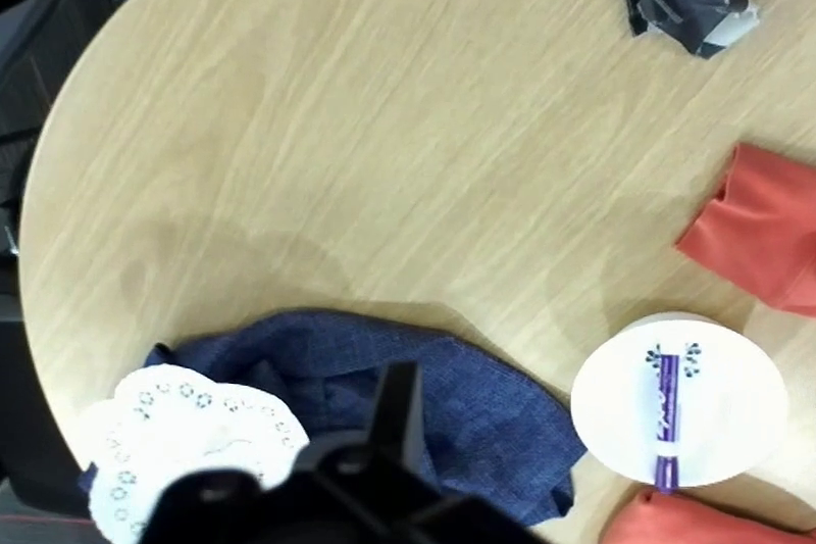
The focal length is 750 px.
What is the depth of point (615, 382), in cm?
54.3
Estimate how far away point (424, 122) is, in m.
0.52
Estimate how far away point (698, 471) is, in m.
0.56
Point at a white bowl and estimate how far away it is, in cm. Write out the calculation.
Position in the image: (729, 387)
Edges: (572, 385), (787, 413)
Apparent span = sqrt((787 - 572)^2 + (413 - 385)^2) = 217 px
Actual span ≈ 15.0 cm
Depth = focal length * actual span / apparent span = 750 * 15.0 / 217 = 51.8 cm
